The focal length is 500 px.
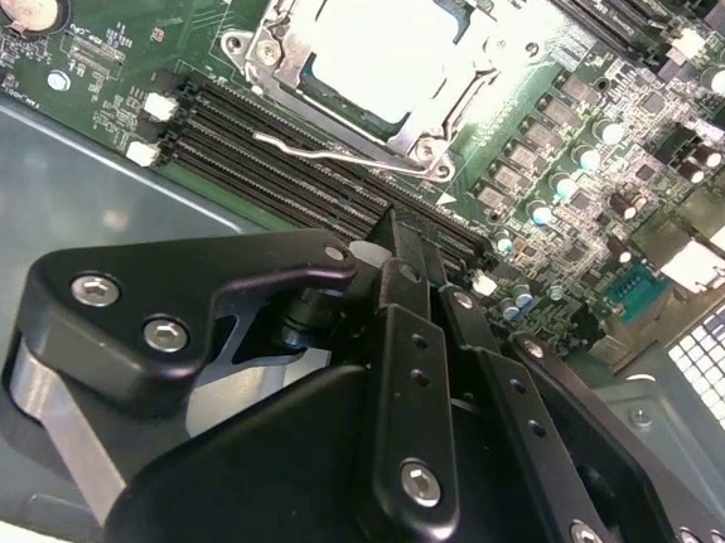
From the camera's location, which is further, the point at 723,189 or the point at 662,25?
the point at 723,189

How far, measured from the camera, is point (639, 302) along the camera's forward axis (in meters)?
0.23

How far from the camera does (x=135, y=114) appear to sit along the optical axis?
0.20m

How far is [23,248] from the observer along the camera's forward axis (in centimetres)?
14.9

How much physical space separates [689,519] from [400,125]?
15.4cm

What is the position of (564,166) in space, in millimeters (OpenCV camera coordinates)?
(85, -44, 208)

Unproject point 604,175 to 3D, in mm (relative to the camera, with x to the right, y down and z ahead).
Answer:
(103, -41, 210)

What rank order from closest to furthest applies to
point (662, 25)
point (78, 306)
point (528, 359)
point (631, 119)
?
1. point (78, 306)
2. point (528, 359)
3. point (662, 25)
4. point (631, 119)

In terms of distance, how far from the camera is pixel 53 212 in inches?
6.56

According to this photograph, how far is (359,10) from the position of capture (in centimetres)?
17.1

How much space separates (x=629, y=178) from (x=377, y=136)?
11.0cm

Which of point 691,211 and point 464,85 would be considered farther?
point 691,211

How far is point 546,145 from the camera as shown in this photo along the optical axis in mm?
201

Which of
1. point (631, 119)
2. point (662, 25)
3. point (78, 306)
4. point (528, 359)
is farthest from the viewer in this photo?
point (631, 119)

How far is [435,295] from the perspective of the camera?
131 millimetres

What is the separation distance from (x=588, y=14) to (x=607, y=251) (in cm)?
10.5

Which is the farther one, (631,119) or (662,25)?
(631,119)

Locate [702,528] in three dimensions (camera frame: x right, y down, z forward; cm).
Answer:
(5.9, 4.4, 8.5)

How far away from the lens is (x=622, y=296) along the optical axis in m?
0.23

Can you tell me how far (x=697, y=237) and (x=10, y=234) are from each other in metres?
0.25

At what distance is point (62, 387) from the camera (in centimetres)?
7.0

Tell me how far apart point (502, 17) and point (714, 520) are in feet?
0.54
